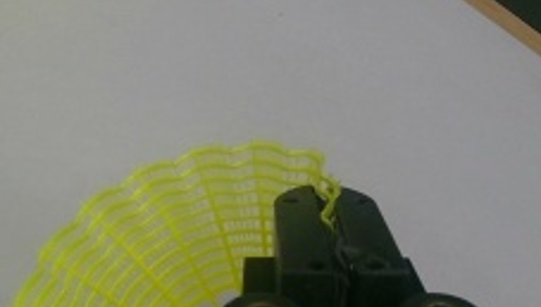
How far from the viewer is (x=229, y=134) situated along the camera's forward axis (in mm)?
211

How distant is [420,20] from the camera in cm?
34.4

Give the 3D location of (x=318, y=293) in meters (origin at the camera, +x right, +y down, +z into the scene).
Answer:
(0.007, 0.021, 0.077)

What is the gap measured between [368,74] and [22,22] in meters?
0.166

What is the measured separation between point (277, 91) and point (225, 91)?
0.027 meters

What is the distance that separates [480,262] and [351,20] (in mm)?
158

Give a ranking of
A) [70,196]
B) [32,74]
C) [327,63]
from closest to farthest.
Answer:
[70,196] < [32,74] < [327,63]

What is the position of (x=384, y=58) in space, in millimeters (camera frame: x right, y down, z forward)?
(65, -53, 296)

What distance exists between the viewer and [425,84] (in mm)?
296

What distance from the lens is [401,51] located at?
0.309 meters

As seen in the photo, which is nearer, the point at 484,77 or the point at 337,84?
the point at 337,84

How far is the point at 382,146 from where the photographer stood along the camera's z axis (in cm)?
24.5

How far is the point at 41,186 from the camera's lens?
0.537ft

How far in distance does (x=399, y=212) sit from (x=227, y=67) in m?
0.099

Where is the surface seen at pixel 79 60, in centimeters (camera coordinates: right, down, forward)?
(-7.4, -3.6, 20.5)

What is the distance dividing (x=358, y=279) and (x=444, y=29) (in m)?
0.307

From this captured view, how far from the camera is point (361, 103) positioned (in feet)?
0.854

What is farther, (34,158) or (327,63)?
(327,63)

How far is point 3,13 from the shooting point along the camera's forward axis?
206 millimetres

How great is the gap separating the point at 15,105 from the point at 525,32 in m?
0.424

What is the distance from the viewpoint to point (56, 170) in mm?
170

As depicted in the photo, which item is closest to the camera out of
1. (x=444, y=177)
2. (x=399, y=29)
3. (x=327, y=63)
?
(x=444, y=177)

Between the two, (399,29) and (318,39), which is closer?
(318,39)
